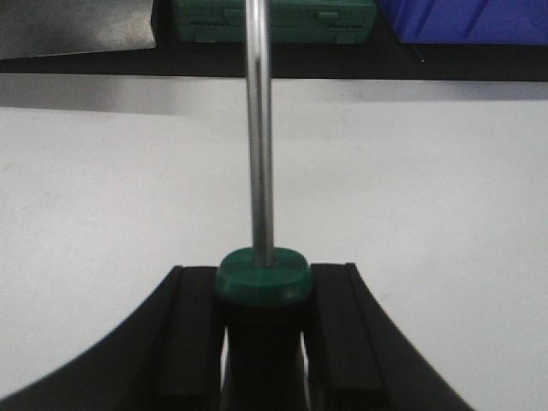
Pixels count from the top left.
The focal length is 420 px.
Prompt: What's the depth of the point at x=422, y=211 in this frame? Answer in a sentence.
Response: Seen from the camera, the point at x=422, y=211 lies at a depth of 58.9 centimeters.

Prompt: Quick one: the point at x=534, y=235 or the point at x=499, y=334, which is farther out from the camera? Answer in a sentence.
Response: As for the point at x=499, y=334 and the point at x=534, y=235, the farther away is the point at x=534, y=235.

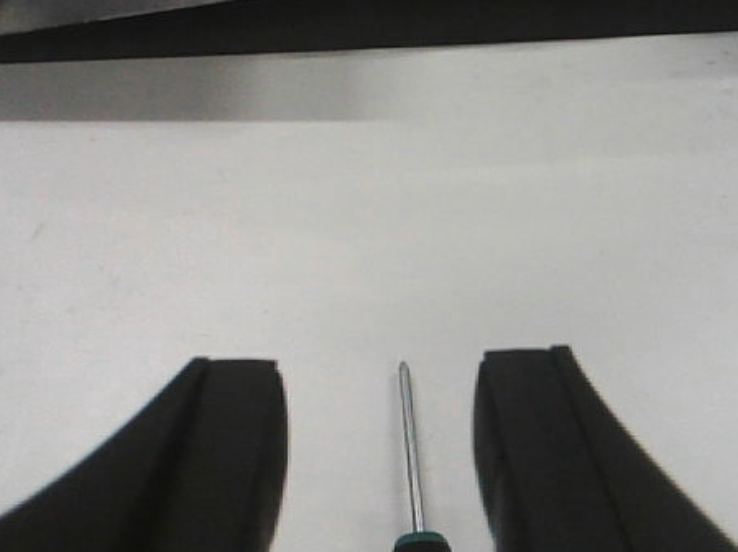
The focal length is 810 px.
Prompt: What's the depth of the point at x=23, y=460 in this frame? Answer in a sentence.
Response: Seen from the camera, the point at x=23, y=460 lies at a depth of 41.6 centimeters.

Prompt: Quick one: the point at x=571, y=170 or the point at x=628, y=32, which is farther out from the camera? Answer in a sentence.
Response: As for the point at x=628, y=32 and the point at x=571, y=170, the farther away is the point at x=628, y=32.

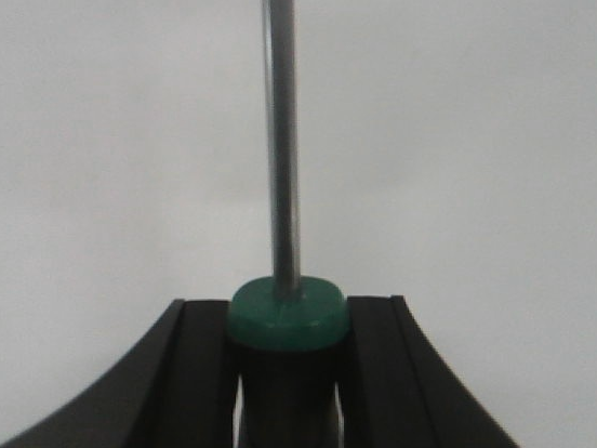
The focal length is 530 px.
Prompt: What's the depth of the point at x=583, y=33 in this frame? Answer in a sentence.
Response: Seen from the camera, the point at x=583, y=33 lies at a depth of 16.1 centimeters.

